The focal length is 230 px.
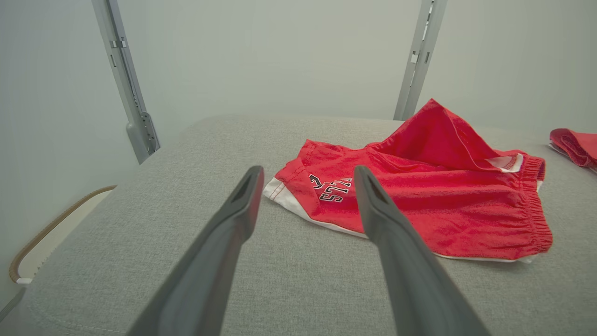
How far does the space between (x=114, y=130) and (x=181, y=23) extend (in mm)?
405

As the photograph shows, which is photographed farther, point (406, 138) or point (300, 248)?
point (406, 138)

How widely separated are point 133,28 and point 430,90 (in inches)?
41.30

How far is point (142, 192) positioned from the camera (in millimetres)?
305

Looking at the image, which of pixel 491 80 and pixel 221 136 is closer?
pixel 221 136

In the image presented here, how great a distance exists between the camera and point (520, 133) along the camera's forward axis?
0.51 metres

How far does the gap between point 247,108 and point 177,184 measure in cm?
60.6

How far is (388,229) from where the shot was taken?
7.6cm

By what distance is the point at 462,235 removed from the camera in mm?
238

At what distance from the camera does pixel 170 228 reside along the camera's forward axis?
0.25m

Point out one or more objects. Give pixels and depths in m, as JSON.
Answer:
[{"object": "garment", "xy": [419, 196], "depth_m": 0.257}]

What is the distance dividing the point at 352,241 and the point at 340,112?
68.1 cm

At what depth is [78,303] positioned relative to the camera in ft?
0.64

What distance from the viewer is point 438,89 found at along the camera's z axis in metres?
0.81

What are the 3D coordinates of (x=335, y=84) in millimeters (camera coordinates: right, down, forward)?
(131, -272, 813)

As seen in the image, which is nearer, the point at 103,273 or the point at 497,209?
the point at 103,273

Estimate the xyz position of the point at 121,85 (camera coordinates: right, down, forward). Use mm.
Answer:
(-574, -244, 717)

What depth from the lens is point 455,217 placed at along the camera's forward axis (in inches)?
9.87
